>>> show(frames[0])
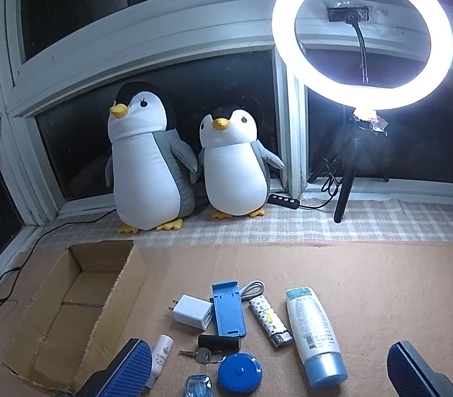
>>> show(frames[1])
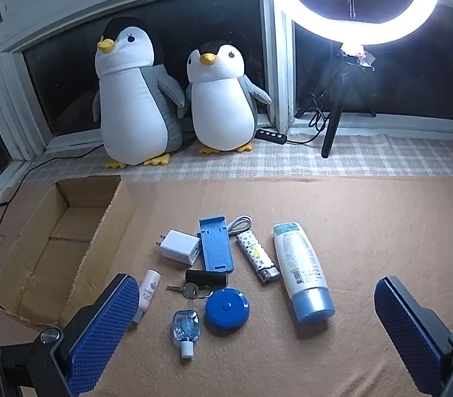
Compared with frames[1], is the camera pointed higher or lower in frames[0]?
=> higher
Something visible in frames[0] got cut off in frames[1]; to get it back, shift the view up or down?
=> up
